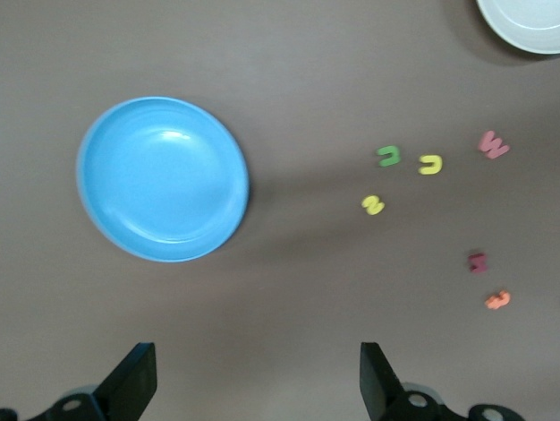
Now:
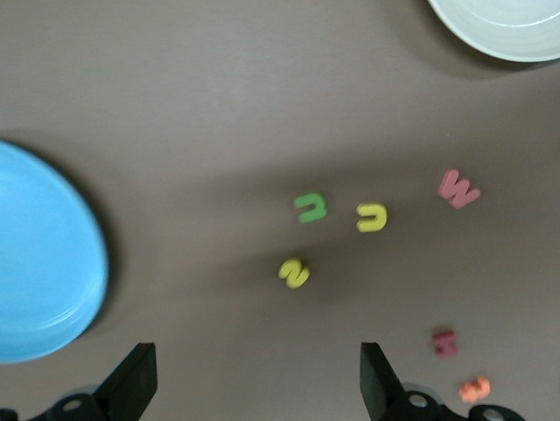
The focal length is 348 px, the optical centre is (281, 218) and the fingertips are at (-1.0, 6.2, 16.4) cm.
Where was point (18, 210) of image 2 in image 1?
[182, 153]
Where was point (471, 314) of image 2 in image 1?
[498, 241]
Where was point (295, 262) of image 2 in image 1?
[374, 196]
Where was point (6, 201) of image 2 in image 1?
[176, 146]
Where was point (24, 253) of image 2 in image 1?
[180, 186]
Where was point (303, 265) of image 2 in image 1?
[380, 198]
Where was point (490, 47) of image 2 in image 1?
[521, 43]
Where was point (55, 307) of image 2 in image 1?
[195, 228]
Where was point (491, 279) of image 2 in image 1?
[514, 213]
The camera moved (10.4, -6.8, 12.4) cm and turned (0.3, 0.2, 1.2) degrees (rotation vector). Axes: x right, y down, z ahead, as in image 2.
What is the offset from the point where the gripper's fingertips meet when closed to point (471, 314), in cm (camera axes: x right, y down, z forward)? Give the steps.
Same point in image 1: (498, 241)
Lens distortion: small
With the camera's turn undone = (498, 241) rotated by (-0.3, -0.2, -1.2) degrees = (497, 238)
Shift in y = 238 − 314 = -76 px
Pixels from centre = 238 − 218 = 20 px
Depth = (focal length × move down − pixels from centre × move ahead) / shift = (348 × (-6.8) − 20 × 12.4) / (-76) = (-2366.4 − 248) / (-76) = -2614.4 / (-76) = 34.4 cm
Right of the camera ≈ 19.0 cm
Down from the camera ≈ 9.6 cm
From the fingertips = (right, down, depth) − fingertips = (19.0, 9.6, 34.4) − (-1.0, 6.2, 16.4) = (20.0, 3.4, 18.0) cm
If I closed now, would that point be between the fingertips? no
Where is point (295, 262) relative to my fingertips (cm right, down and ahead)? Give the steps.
Same point in image 1: (374, 196)
Lens distortion: small
With the camera's turn undone = (374, 196) rotated by (-0.3, -0.2, -1.2) degrees = (372, 196)
Shift in x = 372 − 295 = 77 px
Pixels from centre = 372 − 281 = 91 px
Depth = (focal length × move right − pixels from centre × move ahead) / shift = (348 × 10.4 − 91 × 12.4) / 77 = (3619.2 − 1128.4) / 77 = 2490.8 / 77 = 32.3 cm
Right of the camera = (x − centre x) × depth / focal length = (295 − 281) × 32.3 / 348 = 1.3 cm
Down from the camera = (y − centre y) × depth / focal length = (262 − 218) × 32.3 / 348 = 4.1 cm
From the fingertips = (right, down, depth) − fingertips = (1.3, 4.1, 32.3) − (-1.0, 6.2, 16.4) = (2.3, -2.1, 15.9) cm
If I closed now, would that point be between the fingertips? no
